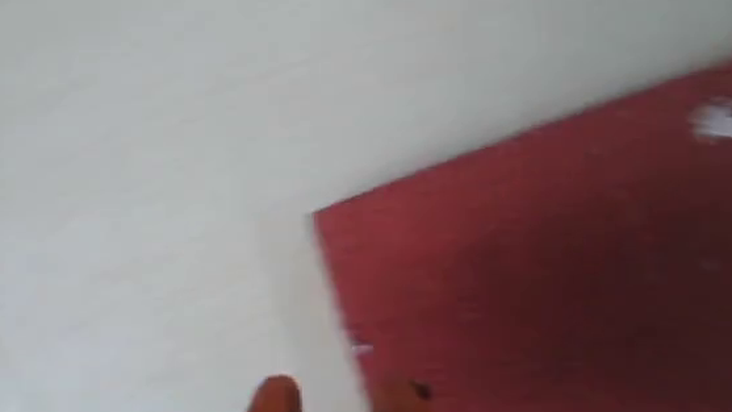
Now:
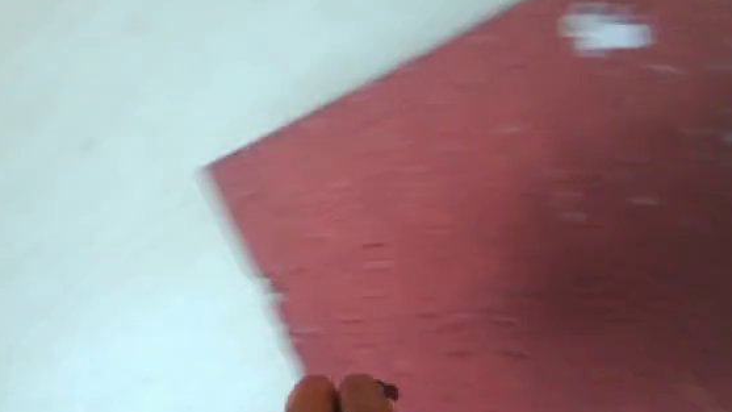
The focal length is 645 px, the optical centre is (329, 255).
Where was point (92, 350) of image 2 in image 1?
[141, 205]
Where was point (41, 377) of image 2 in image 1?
[73, 219]
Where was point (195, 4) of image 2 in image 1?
out of view
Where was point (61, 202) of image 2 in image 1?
[140, 39]
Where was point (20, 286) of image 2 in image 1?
[70, 116]
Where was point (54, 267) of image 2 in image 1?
[116, 107]
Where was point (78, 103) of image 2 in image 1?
out of view
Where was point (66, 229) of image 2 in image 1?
[139, 70]
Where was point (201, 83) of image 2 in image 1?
out of view
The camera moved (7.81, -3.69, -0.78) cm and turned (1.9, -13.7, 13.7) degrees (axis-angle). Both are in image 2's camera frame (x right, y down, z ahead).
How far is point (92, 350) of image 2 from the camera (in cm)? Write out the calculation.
Same point in image 1: (141, 205)
Lens distortion: small
Without the rotation = (141, 205) rotated by (-1.9, 13.7, -13.7) degrees = (295, 254)
Disparity in x = 295 - 92 = 203 px
Pixels from centre = 295 - 329 = -34 px
Depth = (focal length * move right - pixels from centre * move ahead) / disparity = (645 * 7.81 - (-34) * (-0.78)) / 203 = (5037.45 - 26.52) / 203 = 5010.93 / 203 = 24.7 cm
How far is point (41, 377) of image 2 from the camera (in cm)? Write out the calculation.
Same point in image 1: (73, 219)
Lens distortion: small
Without the rotation = (73, 219) rotated by (-1.9, 13.7, -13.7) degrees = (239, 282)
Disparity in x = 239 - 41 = 198 px
Pixels from centre = 239 - 329 = -90 px
Depth = (focal length * move right - pixels from centre * move ahead) / disparity = (645 * 7.81 - (-90) * (-0.78)) / 198 = (5037.45 - 70.2) / 198 = 4967.25 / 198 = 25.1 cm
